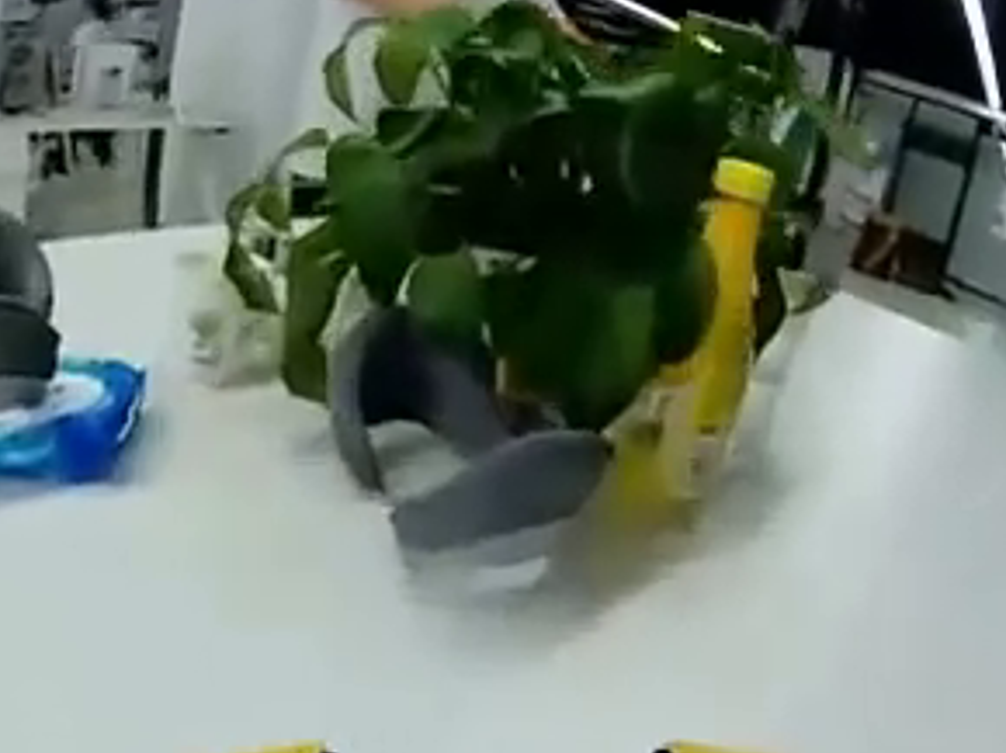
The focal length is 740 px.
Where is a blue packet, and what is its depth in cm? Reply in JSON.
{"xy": [67, 438], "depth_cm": 33.2}
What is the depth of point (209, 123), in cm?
252.8
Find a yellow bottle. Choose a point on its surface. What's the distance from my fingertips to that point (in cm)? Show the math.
Where the fingertips would meet: at (509, 702), depth ≈ 12.4 cm
Yellow bottle: at (705, 386), depth ≈ 37.6 cm
Ahead = object depth − fingertip depth = 37.6 − 12.4 = 25.2 cm
Right of the fingertips ≈ 9.7 cm
Down from the fingertips ≈ -6.7 cm
Total distance = √(ahead² + right² + down²) = √(25.2² + 9.7² + (-6.7)²) = 27.8 cm
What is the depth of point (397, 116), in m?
0.421
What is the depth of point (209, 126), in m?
2.531
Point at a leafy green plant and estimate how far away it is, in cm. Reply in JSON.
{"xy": [522, 196], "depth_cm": 36.0}
